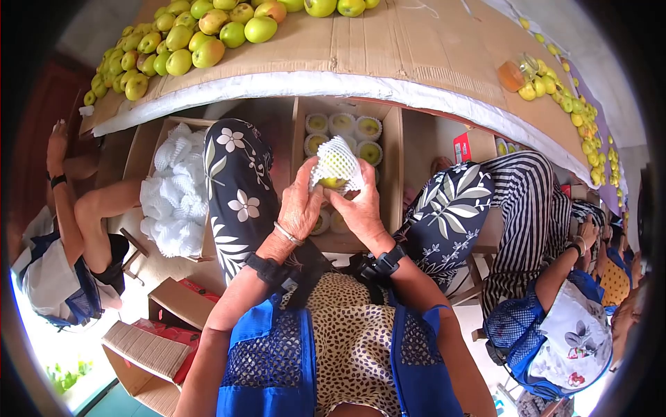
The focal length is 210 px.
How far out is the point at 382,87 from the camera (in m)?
0.315

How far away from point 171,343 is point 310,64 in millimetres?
714

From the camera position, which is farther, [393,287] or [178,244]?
[178,244]

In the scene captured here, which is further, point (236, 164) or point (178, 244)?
point (178, 244)

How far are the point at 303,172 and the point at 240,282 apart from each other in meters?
0.193

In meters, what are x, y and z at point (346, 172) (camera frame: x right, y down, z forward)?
(0.024, -0.064, 0.313)

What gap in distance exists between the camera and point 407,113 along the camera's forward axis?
0.757 meters

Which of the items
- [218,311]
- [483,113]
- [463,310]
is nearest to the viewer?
[218,311]

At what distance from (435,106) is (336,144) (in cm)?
20.4

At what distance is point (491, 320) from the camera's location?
0.410 m

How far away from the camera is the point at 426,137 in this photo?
75.2cm

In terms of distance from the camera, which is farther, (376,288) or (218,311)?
(376,288)

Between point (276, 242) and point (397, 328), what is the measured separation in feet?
0.673

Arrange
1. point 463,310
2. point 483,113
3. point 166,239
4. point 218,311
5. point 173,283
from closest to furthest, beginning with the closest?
1. point 218,311
2. point 483,113
3. point 166,239
4. point 173,283
5. point 463,310

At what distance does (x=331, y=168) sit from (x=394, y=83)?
201 mm

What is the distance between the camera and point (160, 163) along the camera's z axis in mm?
438

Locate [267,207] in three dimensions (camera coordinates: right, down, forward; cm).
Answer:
(-10.3, -1.4, 33.8)

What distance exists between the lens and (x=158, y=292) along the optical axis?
1.734 feet

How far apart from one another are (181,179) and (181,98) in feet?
0.735

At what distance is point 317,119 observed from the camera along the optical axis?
0.615m

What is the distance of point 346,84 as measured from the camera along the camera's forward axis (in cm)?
31.9

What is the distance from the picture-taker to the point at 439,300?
1.003 ft

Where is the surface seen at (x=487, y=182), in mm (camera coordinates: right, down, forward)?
(284, -61, 306)
